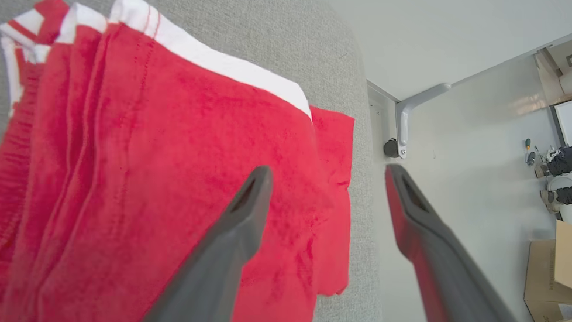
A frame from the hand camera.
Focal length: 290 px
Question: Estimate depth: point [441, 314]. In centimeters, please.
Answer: 5.9 cm

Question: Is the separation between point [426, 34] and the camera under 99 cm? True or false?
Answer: true

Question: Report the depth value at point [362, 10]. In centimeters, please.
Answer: 60.7 cm

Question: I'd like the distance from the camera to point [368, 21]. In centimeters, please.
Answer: 62.9 cm

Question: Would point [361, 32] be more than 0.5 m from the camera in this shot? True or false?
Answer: true

